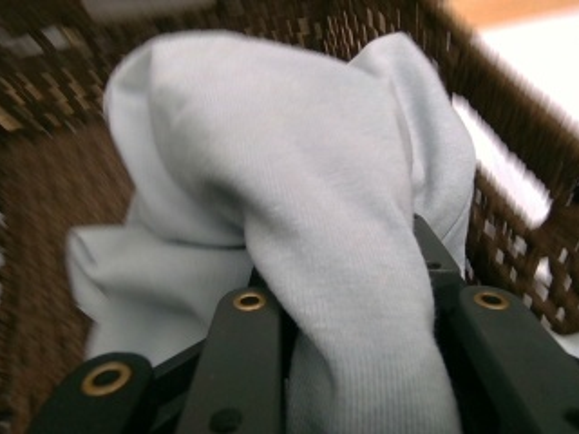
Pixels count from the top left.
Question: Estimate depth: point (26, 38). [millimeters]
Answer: 239 mm

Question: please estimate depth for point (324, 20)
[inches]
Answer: 12.1 in

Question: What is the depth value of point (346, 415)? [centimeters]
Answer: 6.3 cm

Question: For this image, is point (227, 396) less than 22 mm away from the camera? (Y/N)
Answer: N

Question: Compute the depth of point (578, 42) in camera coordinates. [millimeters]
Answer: 379 mm

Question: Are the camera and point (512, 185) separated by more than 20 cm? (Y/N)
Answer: Y

